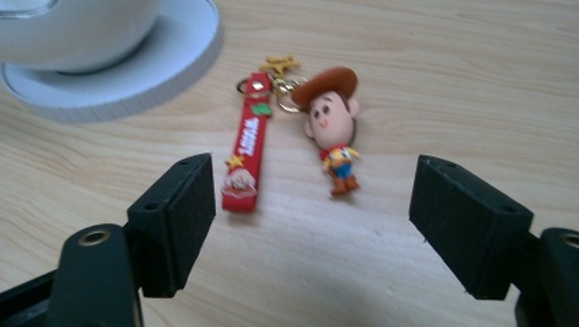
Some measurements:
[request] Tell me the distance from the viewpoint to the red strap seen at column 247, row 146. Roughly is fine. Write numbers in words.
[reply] Eighteen centimetres.
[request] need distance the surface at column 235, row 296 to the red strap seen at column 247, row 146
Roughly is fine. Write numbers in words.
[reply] Eight centimetres.
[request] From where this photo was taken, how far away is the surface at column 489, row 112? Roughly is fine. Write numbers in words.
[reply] Nineteen centimetres.
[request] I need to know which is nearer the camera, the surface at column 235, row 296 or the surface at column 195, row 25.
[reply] The surface at column 235, row 296.
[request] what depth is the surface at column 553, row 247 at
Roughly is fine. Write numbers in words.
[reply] Six centimetres.
